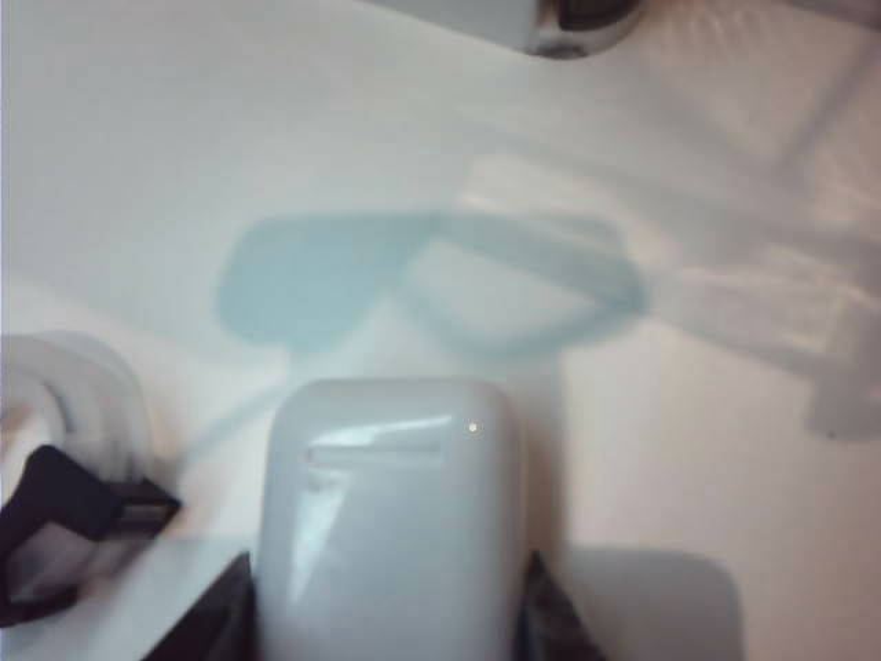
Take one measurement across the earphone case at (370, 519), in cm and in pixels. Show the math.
True size ≈ 4.1 cm
Edges: (262, 519), (525, 519)
Size in the image = 525 − 262 = 263 px
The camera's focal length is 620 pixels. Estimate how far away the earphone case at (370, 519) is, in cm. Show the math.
Depth = focal length × true size ÷ size in the image = 620 × 4.1 ÷ 263 = 9.7 cm
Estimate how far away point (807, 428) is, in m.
0.11
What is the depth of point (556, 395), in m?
0.12
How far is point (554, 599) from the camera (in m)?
0.09
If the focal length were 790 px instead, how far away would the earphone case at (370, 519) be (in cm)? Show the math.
Depth = focal length × true size ÷ size in the image = 790 × 4.1 ÷ 263 = 12.3 cm
